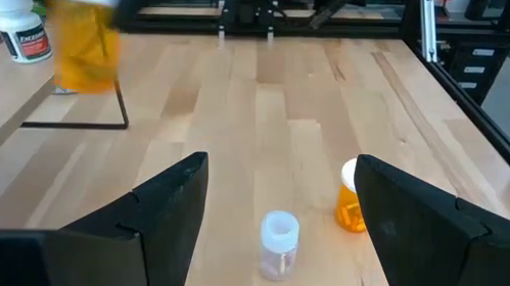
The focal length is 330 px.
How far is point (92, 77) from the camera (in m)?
0.241
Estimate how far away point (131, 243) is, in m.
0.058
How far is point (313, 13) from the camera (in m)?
0.745
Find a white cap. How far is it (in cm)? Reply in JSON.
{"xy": [281, 228], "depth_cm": 27.7}
